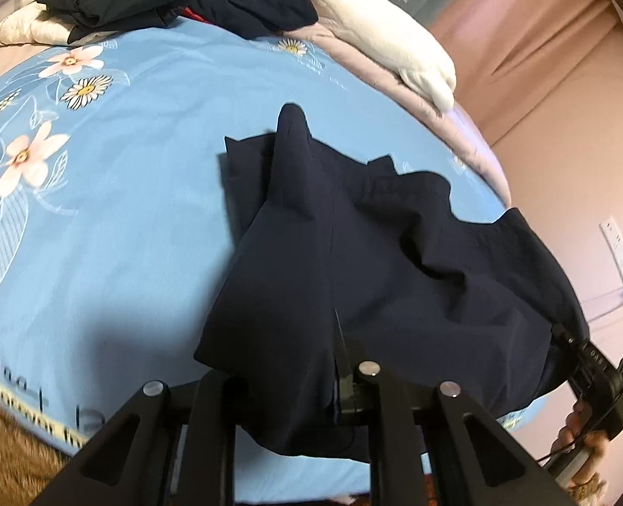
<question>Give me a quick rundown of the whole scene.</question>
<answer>A dark navy garment is held up over a blue bed cover with a flower print, with black gripper jaws in the foreground and a second hand-held gripper at the right. More dark clothing and some cream-white soft items lie toward the far side of the bed. A pinkish curtain and a pale wall with an outlet are in the background.</answer>
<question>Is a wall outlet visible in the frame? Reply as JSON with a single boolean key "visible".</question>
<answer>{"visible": true}</answer>
<question>What's the distance to the blue flowered bedsheet seen at 131,183 from the camera position? In cm, please.</question>
<answer>16.2 centimeters</answer>
<question>Camera-to-point 261,472 range? In cm, please.</question>
<answer>11.9 centimeters</answer>
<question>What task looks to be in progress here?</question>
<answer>Two grippers seem to be handling a dark garment on a bed, possibly to fold or spread it.</answer>
<question>Looking at this photo, would you say point 310,421 is nearer to the camera than point 180,209?</question>
<answer>yes</answer>
<question>Who's farther from the camera here, point 79,235 or the white pillow seen at 390,46?</question>
<answer>the white pillow seen at 390,46</answer>
